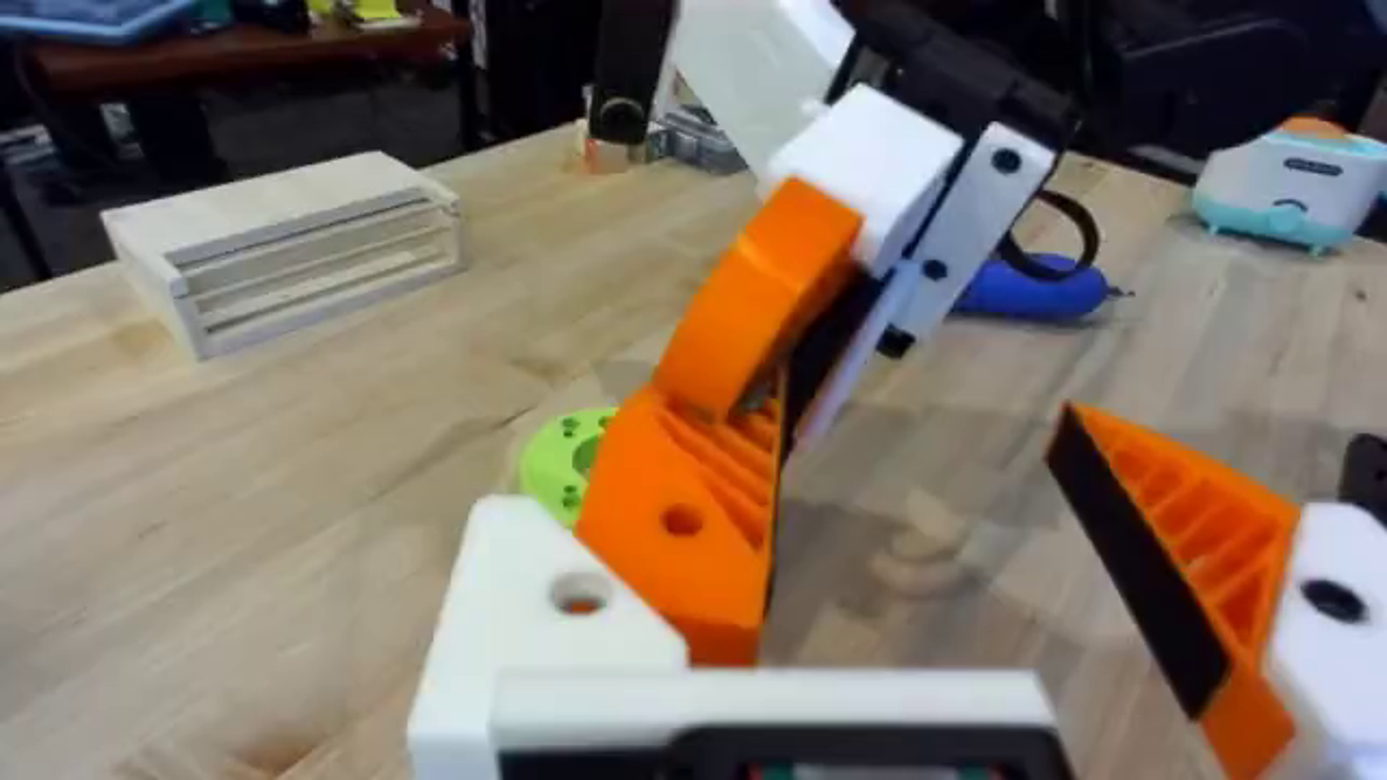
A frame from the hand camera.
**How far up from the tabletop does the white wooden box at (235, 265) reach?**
54 mm

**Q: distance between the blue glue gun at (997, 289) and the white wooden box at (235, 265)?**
487 mm

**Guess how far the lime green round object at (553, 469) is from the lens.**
380 mm

